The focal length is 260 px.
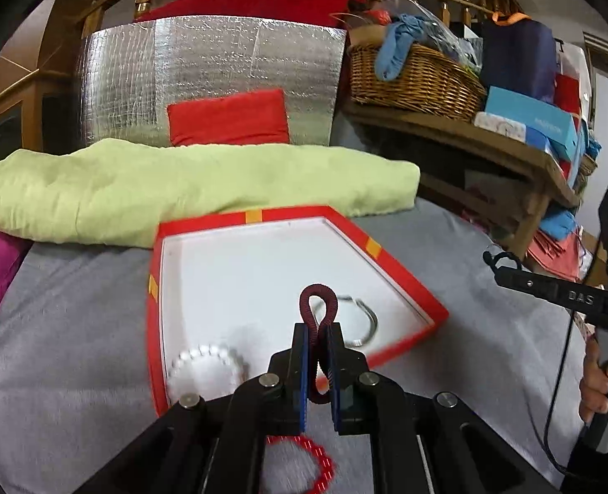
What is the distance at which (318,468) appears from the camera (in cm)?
11.9

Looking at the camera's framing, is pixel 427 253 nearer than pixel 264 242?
No

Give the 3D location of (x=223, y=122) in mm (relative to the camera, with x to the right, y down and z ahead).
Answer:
(-265, -413, 735)

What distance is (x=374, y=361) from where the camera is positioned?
0.596 feet

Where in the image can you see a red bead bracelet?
(313, 473)

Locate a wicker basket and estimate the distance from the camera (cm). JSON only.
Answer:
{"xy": [412, 80], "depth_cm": 56.5}

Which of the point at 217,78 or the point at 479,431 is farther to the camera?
the point at 217,78

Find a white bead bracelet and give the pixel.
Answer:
(206,359)

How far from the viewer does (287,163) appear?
18.12 inches

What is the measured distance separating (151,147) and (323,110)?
657mm

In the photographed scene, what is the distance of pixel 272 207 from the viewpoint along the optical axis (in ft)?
1.263

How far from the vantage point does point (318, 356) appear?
11.2cm

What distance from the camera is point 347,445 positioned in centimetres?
13.5

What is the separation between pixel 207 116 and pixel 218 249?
2.062 feet

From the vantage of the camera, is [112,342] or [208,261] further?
[208,261]

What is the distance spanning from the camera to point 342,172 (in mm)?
461

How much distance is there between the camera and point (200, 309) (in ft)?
0.754

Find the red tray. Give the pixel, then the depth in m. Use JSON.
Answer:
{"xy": [400, 270], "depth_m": 0.279}

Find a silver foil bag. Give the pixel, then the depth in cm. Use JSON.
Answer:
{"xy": [214, 72], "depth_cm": 69.4}

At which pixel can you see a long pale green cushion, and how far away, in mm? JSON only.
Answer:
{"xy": [197, 183], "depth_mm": 331}

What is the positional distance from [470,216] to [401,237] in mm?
565

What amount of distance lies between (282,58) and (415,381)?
3.290ft

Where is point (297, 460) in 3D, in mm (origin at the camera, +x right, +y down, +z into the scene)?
(-6, 140, 124)
